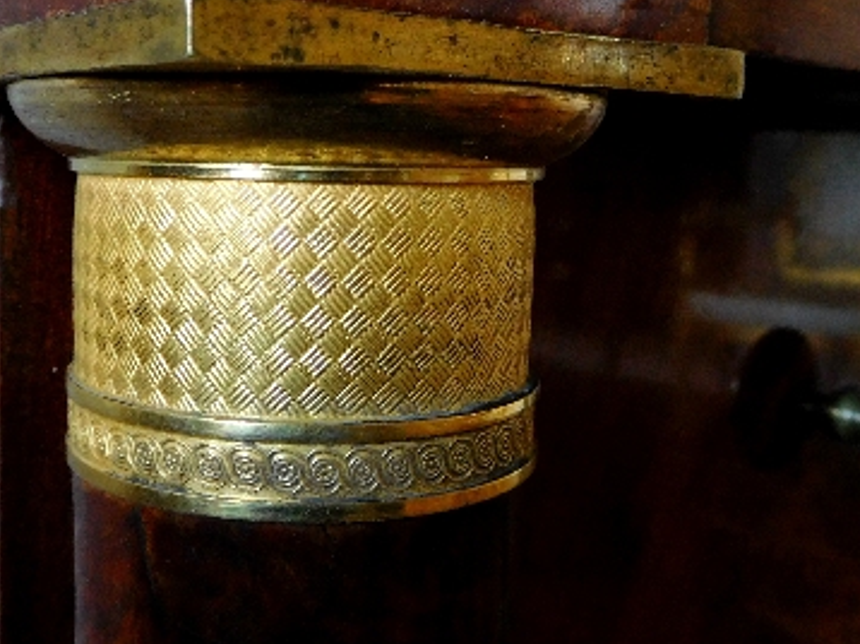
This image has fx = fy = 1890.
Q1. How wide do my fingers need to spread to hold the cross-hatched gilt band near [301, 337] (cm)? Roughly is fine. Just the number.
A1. 6

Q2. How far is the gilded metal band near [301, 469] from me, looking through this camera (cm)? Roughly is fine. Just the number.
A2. 25

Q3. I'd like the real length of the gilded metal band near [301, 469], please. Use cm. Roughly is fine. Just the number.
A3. 6

